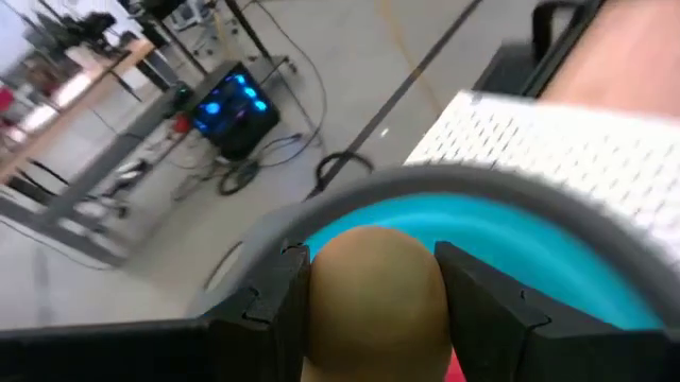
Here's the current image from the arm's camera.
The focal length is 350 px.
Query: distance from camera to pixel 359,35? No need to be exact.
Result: 276 cm
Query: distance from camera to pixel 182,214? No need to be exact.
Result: 239 cm
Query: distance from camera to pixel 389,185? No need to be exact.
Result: 18 cm
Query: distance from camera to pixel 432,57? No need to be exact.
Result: 211 cm
